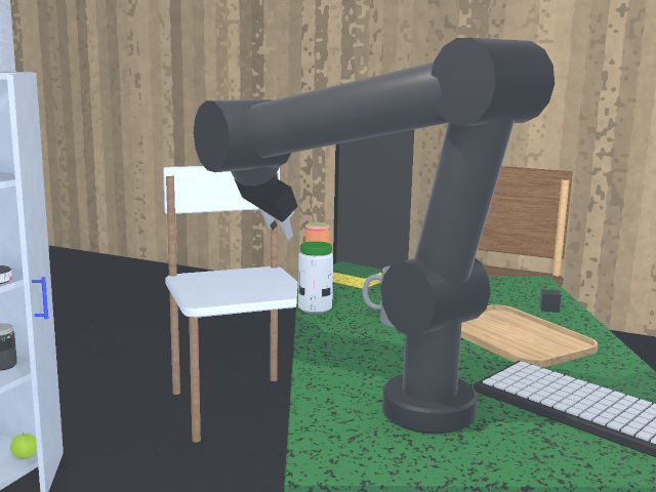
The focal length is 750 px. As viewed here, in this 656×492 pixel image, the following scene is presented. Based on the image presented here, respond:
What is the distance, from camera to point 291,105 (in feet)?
3.23

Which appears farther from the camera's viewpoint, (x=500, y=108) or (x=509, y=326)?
(x=509, y=326)

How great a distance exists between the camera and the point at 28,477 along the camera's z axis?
222.0 cm

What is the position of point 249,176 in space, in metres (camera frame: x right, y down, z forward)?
(-0.114, -0.101, 1.084)

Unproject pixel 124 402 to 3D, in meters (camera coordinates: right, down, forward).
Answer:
(-0.741, 0.569, 2.716)

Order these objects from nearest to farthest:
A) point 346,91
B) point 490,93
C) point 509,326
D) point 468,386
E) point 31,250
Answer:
point 490,93
point 346,91
point 468,386
point 509,326
point 31,250

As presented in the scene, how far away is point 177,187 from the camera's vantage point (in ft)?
8.60

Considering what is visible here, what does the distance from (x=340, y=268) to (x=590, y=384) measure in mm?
677

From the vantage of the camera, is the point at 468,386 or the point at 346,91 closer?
the point at 346,91

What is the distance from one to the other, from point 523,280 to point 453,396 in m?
0.75

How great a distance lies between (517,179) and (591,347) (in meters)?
1.60

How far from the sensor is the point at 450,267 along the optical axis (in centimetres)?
94.1

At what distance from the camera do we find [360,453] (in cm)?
92.8

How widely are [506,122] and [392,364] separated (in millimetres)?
486

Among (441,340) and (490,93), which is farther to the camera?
(441,340)

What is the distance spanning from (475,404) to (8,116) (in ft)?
5.53

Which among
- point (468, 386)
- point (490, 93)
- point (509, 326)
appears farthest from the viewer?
point (509, 326)

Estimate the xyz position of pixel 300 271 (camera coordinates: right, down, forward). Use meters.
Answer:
(-0.052, 0.048, 1.431)

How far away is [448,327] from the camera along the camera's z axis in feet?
3.20

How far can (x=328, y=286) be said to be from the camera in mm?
1434

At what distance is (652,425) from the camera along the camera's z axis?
0.98 metres

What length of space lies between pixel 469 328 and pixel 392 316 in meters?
0.42

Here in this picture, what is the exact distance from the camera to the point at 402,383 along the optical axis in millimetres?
1049
